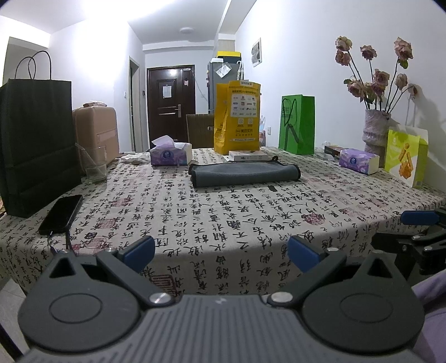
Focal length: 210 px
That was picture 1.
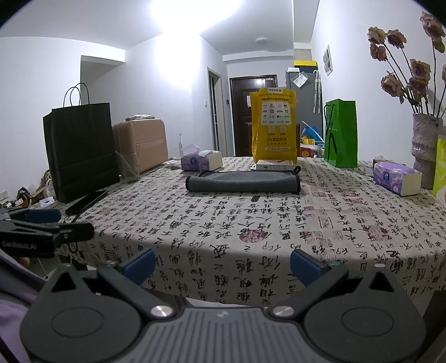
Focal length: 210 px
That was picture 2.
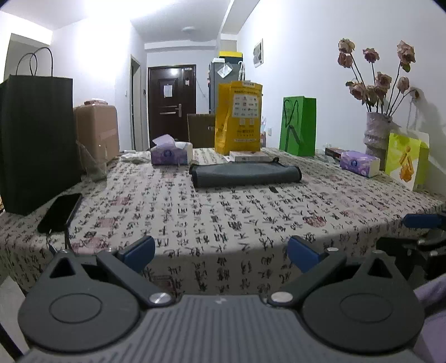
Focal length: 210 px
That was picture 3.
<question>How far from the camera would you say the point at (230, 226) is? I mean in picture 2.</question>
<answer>343mm</answer>
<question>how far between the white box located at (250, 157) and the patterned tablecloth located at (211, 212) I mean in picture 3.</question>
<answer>403mm</answer>
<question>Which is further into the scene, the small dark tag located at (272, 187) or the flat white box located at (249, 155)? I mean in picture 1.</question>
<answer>The flat white box</answer>
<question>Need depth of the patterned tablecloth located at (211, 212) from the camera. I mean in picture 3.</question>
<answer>377mm</answer>
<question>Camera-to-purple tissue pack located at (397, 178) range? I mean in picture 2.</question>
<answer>389mm</answer>
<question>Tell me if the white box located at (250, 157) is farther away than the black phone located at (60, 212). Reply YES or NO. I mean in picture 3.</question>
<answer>YES</answer>
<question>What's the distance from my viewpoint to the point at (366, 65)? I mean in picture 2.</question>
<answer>926mm</answer>
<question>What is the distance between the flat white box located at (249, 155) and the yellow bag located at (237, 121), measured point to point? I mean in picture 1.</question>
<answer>160mm</answer>
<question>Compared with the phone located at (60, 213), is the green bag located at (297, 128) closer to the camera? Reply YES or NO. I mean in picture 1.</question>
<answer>NO</answer>
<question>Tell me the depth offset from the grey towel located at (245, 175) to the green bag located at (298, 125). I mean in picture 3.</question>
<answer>330mm</answer>
